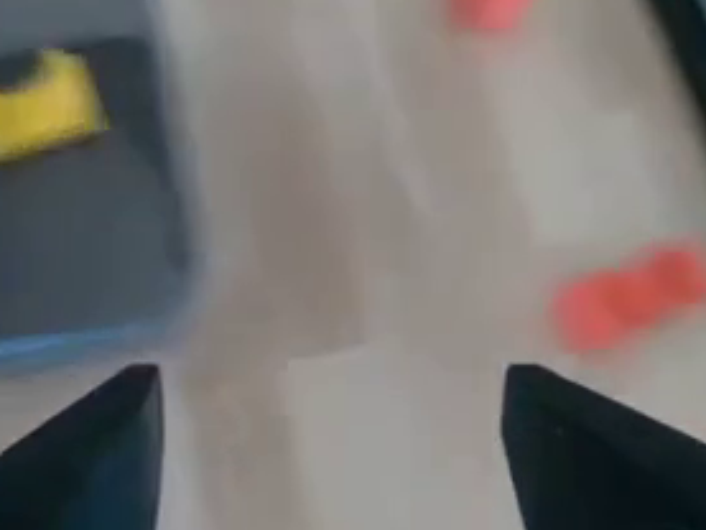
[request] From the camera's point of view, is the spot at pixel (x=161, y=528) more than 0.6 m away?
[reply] No
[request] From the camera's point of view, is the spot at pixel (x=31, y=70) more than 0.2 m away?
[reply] Yes
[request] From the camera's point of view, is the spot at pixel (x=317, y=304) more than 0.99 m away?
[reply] No
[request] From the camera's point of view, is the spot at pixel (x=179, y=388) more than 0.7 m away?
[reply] No
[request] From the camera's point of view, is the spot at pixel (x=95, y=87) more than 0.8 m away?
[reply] No
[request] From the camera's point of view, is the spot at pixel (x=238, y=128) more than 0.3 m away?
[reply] Yes
